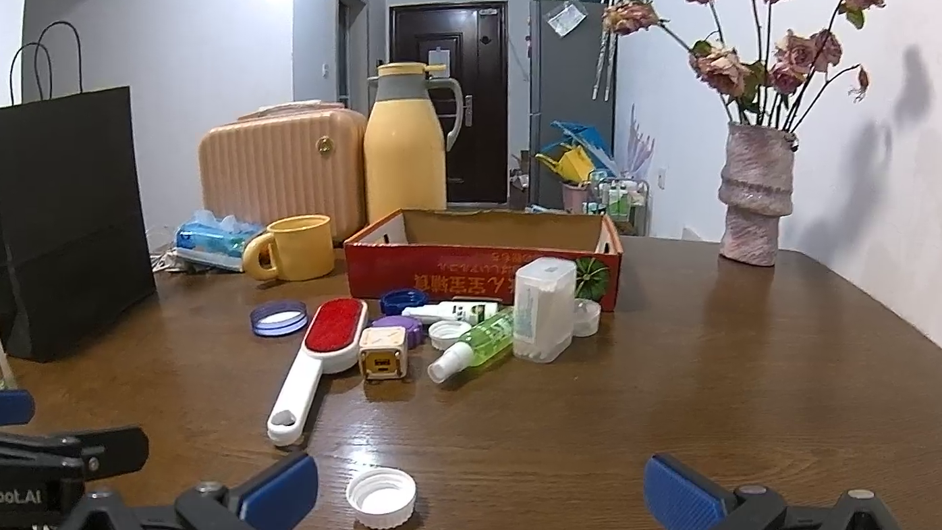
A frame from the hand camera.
To reach the box @ (453, 255) in this image, which way should the white bottle cap @ (456, 358) go vertically?
Answer:
Up
Which 3D move takes the white container @ (542, 282) to the box @ (453, 255), stated as camera left/right, up/down and forward/back distances? Report lengths in inches. Roughly is fine.
Answer:
3in to the left, 2in up, 5in forward
